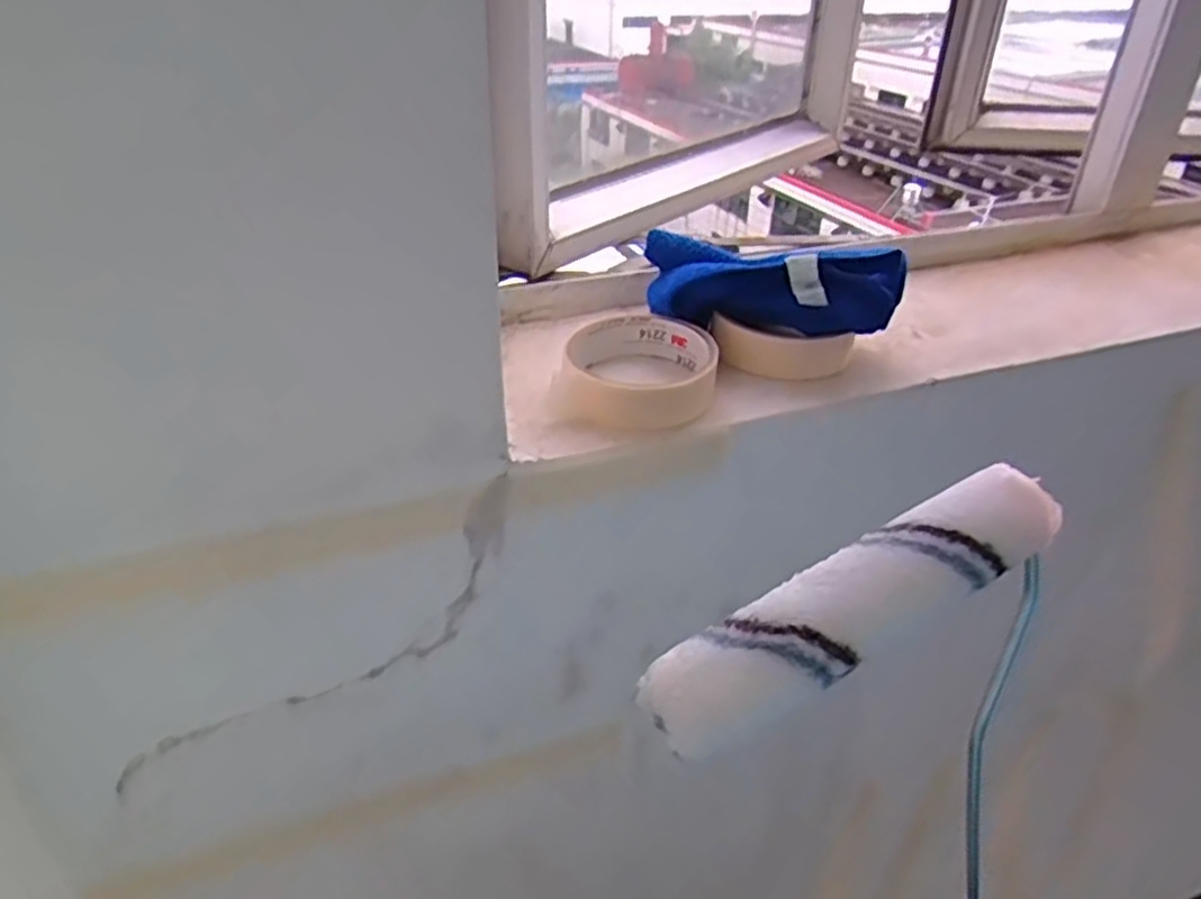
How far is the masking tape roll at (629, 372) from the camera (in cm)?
45.1
